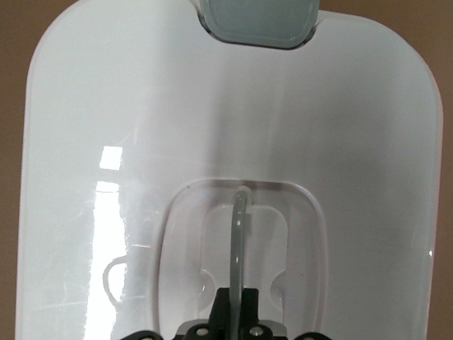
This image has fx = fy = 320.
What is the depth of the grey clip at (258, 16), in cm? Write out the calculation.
Real span ≈ 6.8 cm
Endpoints: (202, 10), (314, 23)
Span in the image = √((314 − 202)² + (23 − 10)²) = 113 px
Distance = focal length × real span / span in the image = 320 × 6.8 / 113 = 19.3 cm
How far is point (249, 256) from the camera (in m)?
0.21
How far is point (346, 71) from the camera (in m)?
0.20
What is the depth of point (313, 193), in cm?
21.2
